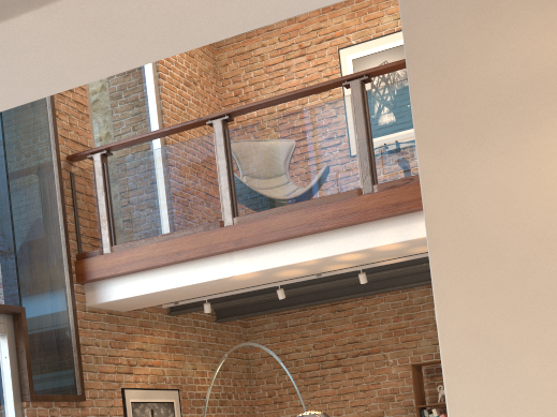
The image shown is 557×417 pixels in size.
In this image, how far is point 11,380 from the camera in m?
6.97

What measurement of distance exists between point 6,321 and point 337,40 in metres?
5.16

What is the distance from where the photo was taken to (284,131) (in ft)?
24.3

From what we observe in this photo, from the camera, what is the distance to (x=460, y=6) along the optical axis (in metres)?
2.78

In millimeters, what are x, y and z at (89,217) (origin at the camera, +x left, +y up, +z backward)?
(1581, -83, -8073)

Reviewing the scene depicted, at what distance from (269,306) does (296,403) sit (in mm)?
1211

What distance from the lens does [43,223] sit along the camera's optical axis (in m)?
7.70

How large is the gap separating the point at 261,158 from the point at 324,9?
3818 mm

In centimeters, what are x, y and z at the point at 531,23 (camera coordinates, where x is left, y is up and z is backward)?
(-68, 49, -268)

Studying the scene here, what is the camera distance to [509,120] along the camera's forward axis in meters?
2.65

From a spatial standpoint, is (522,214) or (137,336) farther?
(137,336)

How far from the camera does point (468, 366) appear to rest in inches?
101

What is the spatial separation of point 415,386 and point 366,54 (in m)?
3.60

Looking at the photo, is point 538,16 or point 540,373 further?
point 538,16

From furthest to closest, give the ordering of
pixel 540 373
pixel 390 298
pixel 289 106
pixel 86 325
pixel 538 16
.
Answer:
pixel 289 106 > pixel 390 298 > pixel 86 325 > pixel 538 16 > pixel 540 373

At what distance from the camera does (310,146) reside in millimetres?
7275

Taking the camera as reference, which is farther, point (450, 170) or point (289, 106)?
point (289, 106)

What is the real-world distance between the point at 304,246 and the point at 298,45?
419 centimetres

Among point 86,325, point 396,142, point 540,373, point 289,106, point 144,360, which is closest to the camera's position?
point 540,373

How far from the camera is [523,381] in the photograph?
249 centimetres

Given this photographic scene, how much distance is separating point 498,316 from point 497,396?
22cm

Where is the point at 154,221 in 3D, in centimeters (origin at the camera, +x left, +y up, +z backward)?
(101, -11, -778)

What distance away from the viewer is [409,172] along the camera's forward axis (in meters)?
6.89
